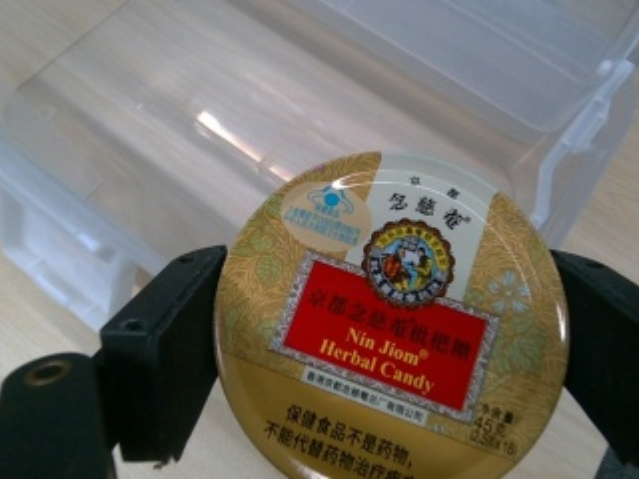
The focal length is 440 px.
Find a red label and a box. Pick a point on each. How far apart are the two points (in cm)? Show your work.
Red label: at (412, 348), depth ≈ 7.1 cm
Box: at (152, 106), depth ≈ 28.7 cm
Gap in the image plane ≈ 17.2 cm
Depth gap = 28.7 - 7.1 = 21.6 cm
Distance = √(gap in the image plane² + depth gap²) = √(17.2² + 21.6²) = 27.6 cm
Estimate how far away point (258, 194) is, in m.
0.269
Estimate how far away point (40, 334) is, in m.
0.234
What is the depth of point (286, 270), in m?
0.074
